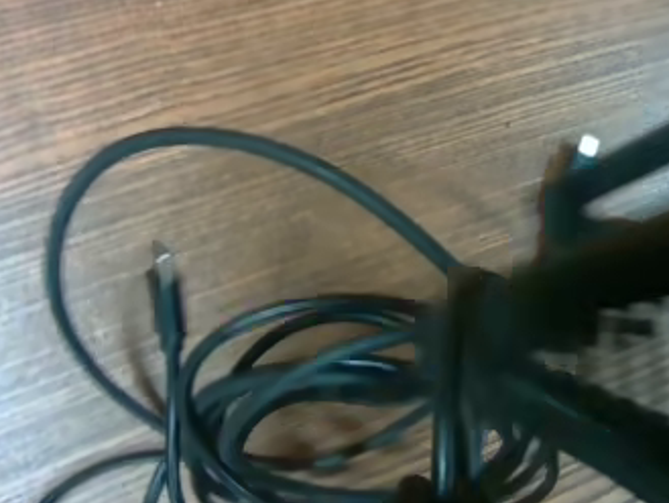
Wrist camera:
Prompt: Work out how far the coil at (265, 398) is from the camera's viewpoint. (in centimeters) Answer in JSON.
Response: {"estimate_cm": 22.3}

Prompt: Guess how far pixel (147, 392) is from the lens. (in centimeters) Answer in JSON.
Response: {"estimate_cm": 22.9}

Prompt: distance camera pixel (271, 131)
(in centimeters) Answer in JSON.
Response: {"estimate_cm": 23.6}

